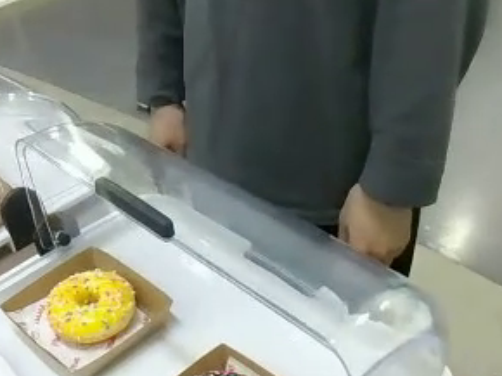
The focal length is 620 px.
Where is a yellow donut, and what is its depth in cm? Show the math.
Pixel: (92, 305)
Edge pixels: (49, 307), (134, 307)
Span in pixels = 134 - 49 = 85 px
True span ≈ 8.7 cm
Depth = focal length × true span / span in pixels = 620 × 8.7 / 85 = 63.5 cm
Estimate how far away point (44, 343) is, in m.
0.625
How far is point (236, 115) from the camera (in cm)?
74.5
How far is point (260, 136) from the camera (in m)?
0.739
